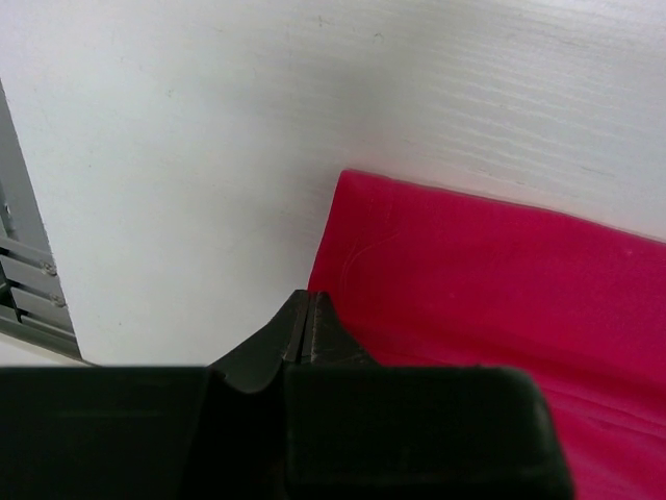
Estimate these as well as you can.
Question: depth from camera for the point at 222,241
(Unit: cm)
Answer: ~18.7 cm

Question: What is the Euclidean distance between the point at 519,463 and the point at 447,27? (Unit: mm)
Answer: ~122 mm

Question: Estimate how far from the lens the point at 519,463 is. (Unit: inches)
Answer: ~1.2 in

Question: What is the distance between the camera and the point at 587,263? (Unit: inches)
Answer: ~5.8 in

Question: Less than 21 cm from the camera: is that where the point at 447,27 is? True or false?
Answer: True

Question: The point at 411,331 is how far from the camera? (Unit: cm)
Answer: ~17.9 cm

